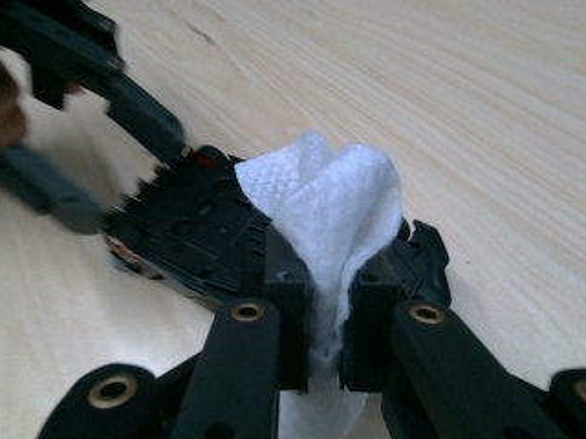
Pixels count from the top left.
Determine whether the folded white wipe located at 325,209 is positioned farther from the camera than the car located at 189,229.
no
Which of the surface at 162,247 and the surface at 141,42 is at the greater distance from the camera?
the surface at 141,42
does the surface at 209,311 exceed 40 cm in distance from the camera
no
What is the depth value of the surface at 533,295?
around 16.2 cm
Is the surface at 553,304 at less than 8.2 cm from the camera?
no
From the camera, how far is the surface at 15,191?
around 14.1 cm
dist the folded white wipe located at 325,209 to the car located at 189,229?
around 9.2 cm
